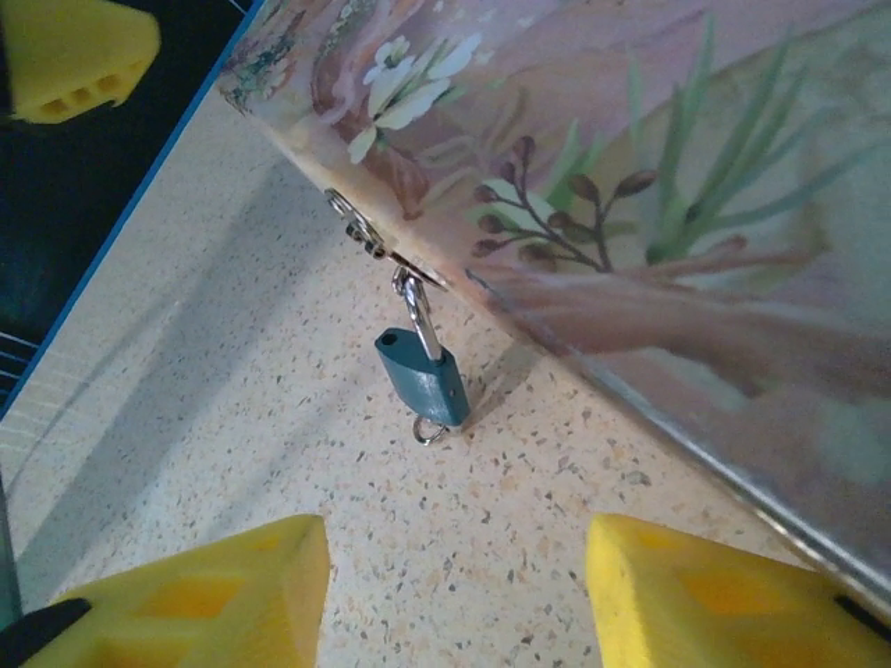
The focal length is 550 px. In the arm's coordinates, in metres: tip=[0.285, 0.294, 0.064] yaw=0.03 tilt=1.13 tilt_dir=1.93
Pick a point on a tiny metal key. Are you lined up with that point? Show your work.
Tiny metal key: at (429, 433)
Spot straight below the gripper: (586, 582)
Error right in the picture: about -0.048 m
Error up in the picture: about 0.049 m
Picture right, in the arm's axes = (cos(yaw), sin(yaw)) = (cos(0.03), sin(0.03)) = (1.000, 0.030)
Picture up, in the arm's axes = (-sin(yaw), cos(yaw)) = (-0.030, 1.000)
Move = error right * picture right + error up * picture up = -0.048 * (1.000, 0.030) + 0.049 * (-0.030, 1.000) = (-0.049, 0.048) m
Goal = tip + move = (0.285, 0.294) + (-0.049, 0.048) = (0.236, 0.342) m
Distance to move = sqrt((-0.049)^2 + 0.048^2) = 0.069 m
Lined up (within 0.02 m)? 0.069 >= 0.02, so no
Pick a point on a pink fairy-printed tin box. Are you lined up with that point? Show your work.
Pink fairy-printed tin box: at (668, 169)
Spot straight below the gripper: (586, 582)
Error right in the picture: about 0.051 m
Error up in the picture: about 0.032 m
Picture right, in the arm's axes = (cos(yaw), sin(yaw)) = (cos(0.03), sin(0.03)) = (1.000, 0.030)
Picture up, in the arm's axes = (-sin(yaw), cos(yaw)) = (-0.030, 1.000)
Move = error right * picture right + error up * picture up = 0.051 * (1.000, 0.030) + 0.032 * (-0.030, 1.000) = (0.050, 0.034) m
Goal = tip + move = (0.285, 0.294) + (0.050, 0.034) = (0.335, 0.328) m
Distance to move = sqrt(0.050^2 + 0.034^2) = 0.060 m
Lined up (within 0.02 m)? 0.060 >= 0.02, so no
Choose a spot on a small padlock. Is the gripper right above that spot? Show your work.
Small padlock: at (422, 379)
Spot straight below the gripper: (586, 582)
Error right in the picture: about -0.026 m
Error up in the picture: about 0.049 m
Picture right, in the arm's axes = (cos(yaw), sin(yaw)) = (cos(0.03), sin(0.03)) = (1.000, 0.030)
Picture up, in the arm's axes = (-sin(yaw), cos(yaw)) = (-0.030, 1.000)
Move = error right * picture right + error up * picture up = -0.026 * (1.000, 0.030) + 0.049 * (-0.030, 1.000) = (-0.027, 0.048) m
Goal = tip + move = (0.285, 0.294) + (-0.027, 0.048) = (0.258, 0.342) m
Distance to move = sqrt((-0.027)^2 + 0.048^2) = 0.055 m
Lined up (within 0.02 m)? 0.055 >= 0.02, so no
